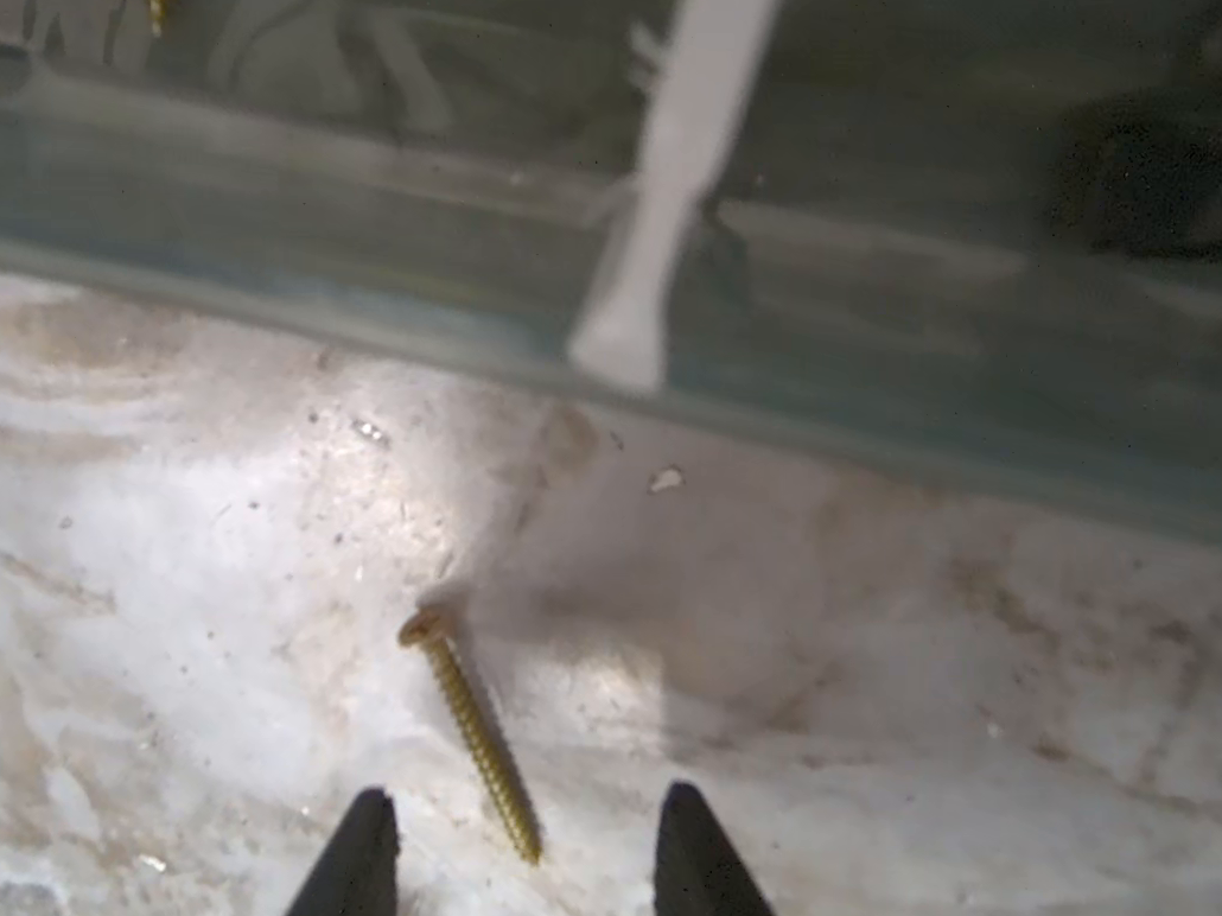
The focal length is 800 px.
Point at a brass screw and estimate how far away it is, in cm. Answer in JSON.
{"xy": [430, 630], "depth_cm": 10.4}
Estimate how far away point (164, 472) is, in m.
0.10
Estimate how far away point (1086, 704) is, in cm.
9.4
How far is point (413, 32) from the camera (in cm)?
8.5
